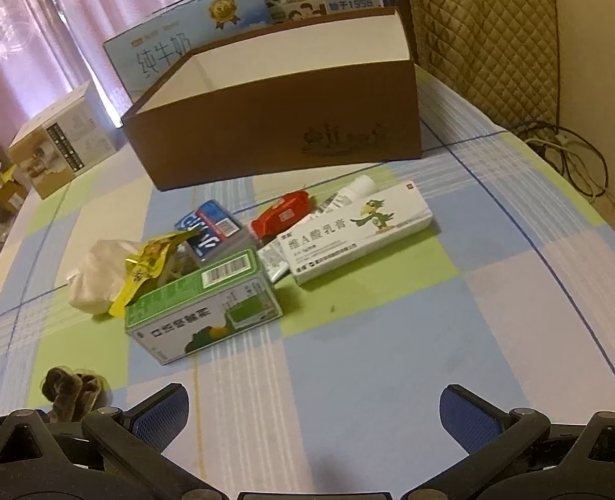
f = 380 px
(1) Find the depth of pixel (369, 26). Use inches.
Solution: Roughly 19.9 in.
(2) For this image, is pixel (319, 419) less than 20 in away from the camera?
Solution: Yes.
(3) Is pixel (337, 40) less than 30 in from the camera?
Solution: Yes.
